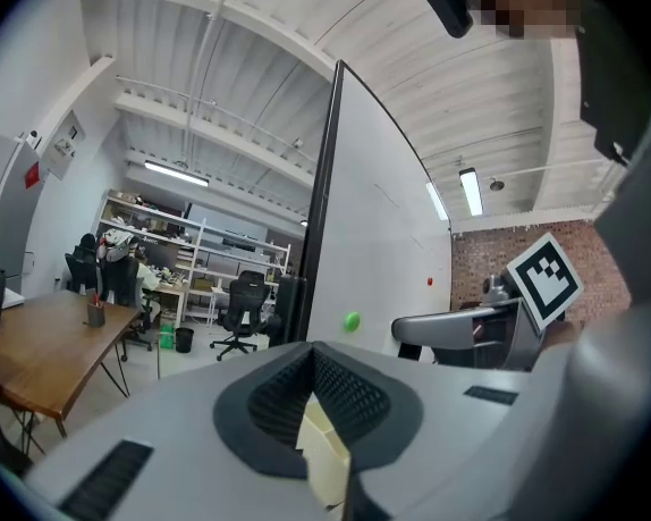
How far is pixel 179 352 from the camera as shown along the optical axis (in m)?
1.870

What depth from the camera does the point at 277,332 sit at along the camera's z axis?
19.7cm

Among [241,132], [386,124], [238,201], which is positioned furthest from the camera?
[238,201]

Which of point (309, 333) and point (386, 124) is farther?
point (386, 124)

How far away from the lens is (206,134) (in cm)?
186.1

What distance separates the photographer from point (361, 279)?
321mm

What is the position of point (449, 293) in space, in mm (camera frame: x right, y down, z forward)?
(942, 252, 1142)

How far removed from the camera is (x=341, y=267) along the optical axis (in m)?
0.285

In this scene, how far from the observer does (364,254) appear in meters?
0.332

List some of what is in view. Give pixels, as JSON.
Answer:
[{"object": "box", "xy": [323, 460]}]

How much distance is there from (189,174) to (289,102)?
2.413m

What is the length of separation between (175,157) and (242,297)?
347.9cm

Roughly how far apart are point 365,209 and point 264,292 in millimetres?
2599

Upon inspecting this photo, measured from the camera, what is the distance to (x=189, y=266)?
10.024ft

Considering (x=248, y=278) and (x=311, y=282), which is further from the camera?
(x=248, y=278)

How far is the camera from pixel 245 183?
372.8cm

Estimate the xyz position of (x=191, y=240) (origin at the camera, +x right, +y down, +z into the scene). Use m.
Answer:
(-3.338, -0.496, 3.534)

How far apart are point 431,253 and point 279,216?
16.284 feet
